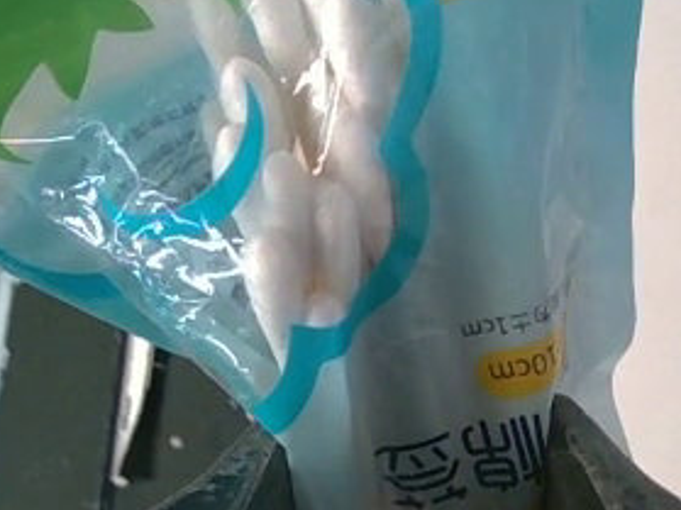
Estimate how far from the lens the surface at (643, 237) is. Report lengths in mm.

306 mm

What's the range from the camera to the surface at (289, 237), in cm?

10.7 cm

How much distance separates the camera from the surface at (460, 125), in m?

0.109 m

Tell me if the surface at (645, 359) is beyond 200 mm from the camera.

Yep

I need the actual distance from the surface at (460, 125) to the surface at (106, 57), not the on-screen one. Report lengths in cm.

3.7 cm

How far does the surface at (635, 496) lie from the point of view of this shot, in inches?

4.0 in

